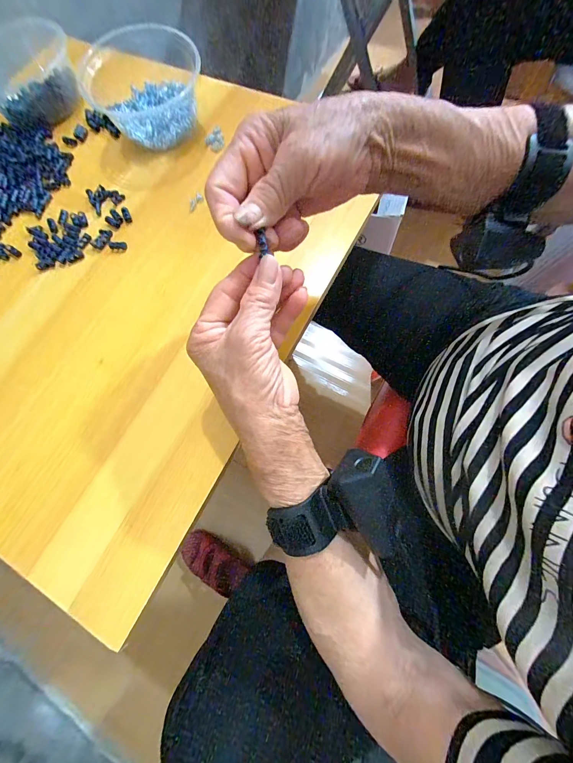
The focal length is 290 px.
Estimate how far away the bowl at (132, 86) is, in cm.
37.1
